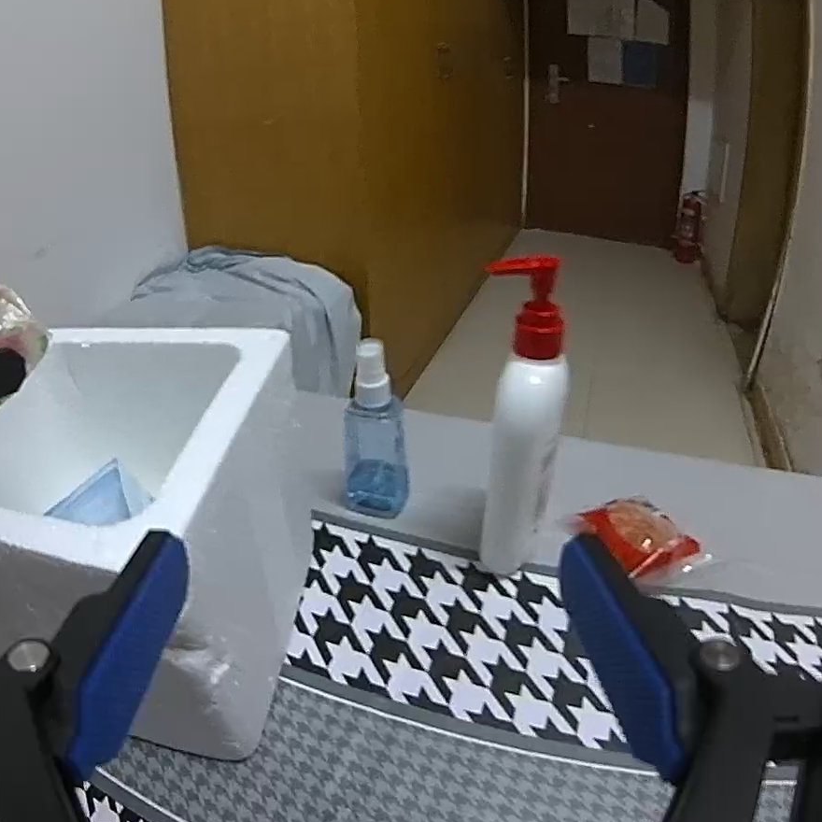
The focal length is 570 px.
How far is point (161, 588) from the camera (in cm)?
9.8
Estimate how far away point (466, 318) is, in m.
2.481
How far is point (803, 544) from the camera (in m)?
0.333
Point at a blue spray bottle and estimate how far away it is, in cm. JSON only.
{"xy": [373, 418], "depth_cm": 37.3}
